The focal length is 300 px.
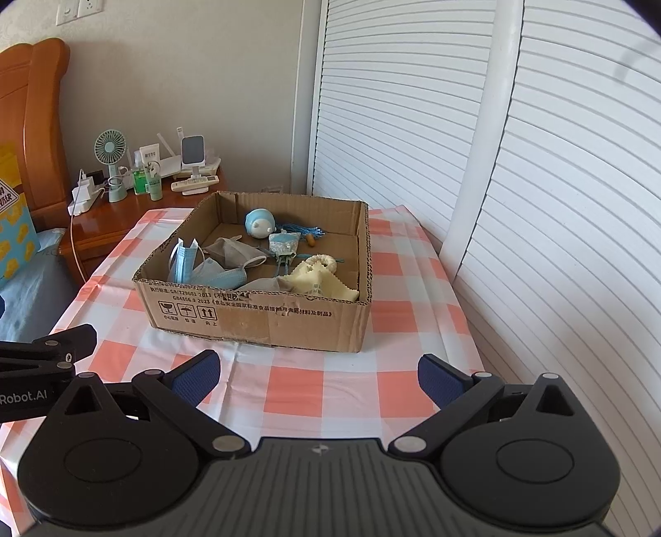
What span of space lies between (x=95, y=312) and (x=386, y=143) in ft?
2.185

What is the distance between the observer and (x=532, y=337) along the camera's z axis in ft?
1.168

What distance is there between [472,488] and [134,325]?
403 mm

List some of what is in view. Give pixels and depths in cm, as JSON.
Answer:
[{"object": "round blue plush toy", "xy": [259, 223], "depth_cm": 45.2}, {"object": "blue tassel", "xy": [305, 230], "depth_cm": 50.3}, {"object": "pale yellow cloth", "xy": [318, 281], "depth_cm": 36.5}, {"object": "shallow cardboard box", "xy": [256, 318], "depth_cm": 30.7}]

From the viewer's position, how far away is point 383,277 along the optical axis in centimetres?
44.0

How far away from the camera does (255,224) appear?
45.2 cm

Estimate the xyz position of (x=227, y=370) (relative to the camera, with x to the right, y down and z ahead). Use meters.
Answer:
(-0.100, 0.090, 0.309)

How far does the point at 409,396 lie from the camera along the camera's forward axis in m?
0.293

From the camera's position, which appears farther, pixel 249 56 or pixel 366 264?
pixel 249 56

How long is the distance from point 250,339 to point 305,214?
0.814 feet

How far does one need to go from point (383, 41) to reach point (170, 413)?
777mm

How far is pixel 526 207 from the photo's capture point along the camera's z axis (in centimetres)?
33.1

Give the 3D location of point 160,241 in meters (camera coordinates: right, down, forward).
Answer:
(-0.281, -0.077, 0.486)

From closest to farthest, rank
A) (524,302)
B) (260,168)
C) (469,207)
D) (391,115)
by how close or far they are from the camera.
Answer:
(524,302) → (469,207) → (391,115) → (260,168)

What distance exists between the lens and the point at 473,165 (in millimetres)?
394

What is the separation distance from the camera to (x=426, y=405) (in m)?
0.285

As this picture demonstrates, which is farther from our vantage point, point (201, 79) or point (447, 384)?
point (201, 79)

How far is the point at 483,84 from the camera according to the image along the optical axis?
35.6 cm
